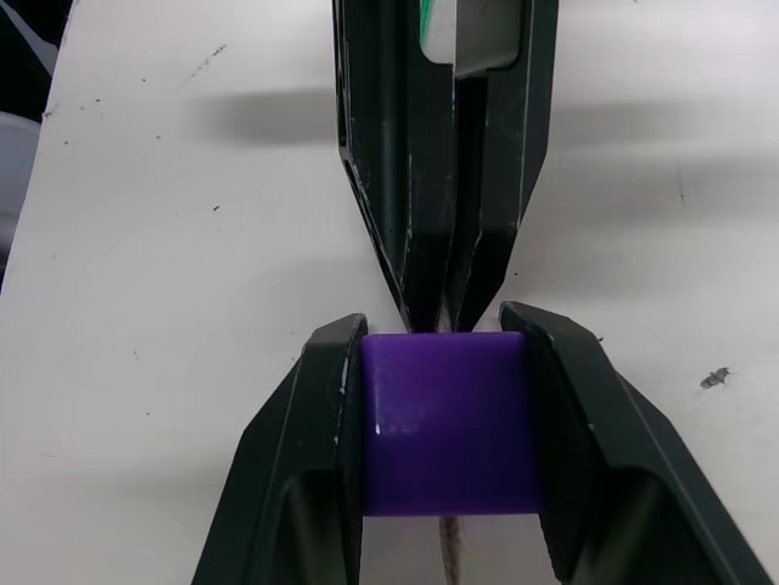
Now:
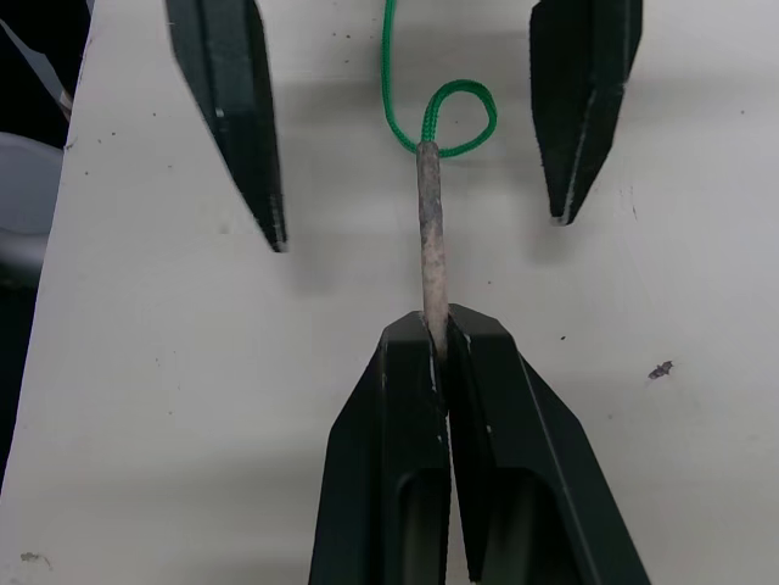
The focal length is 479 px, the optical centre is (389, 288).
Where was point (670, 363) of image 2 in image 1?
[725, 370]
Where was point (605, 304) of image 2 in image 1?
[650, 298]
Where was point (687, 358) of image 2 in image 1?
[744, 367]
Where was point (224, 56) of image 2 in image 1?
moved
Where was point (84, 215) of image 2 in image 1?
[64, 188]
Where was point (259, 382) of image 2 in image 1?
[251, 379]
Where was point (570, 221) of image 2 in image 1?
moved
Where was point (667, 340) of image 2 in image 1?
[722, 342]
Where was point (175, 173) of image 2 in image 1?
[166, 144]
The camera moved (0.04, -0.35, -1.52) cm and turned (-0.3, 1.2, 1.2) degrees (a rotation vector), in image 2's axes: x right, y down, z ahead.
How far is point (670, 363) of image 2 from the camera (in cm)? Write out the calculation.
Same point in image 1: (725, 370)
Lens distortion: small
Corrected for the turn = (725, 370) rotated by (0.3, -1.2, -1.2) degrees = (712, 359)
Disparity in x = 712 - 670 = 42 px
Pixels from centre = 712 - 389 = 323 px
Depth = (focal length * move right - pixels from centre * move ahead) / disparity = (479 * 0.04 - 323 * (-1.52)) / 42 = (19.16 - (-490.96)) / 42 = 510.12 / 42 = 12.1 cm
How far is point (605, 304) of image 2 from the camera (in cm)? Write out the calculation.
Same point in image 1: (650, 298)
Lens distortion: small
Corrected for the turn = (650, 298) rotated by (0.3, -1.2, -1.2) degrees = (637, 290)
Disparity in x = 637 - 605 = 32 px
Pixels from centre = 637 - 389 = 248 px
Depth = (focal length * move right - pixels from centre * move ahead) / disparity = (479 * 0.04 - 248 * (-1.52)) / 32 = (19.16 - (-376.96)) / 32 = 396.12 / 32 = 12.4 cm
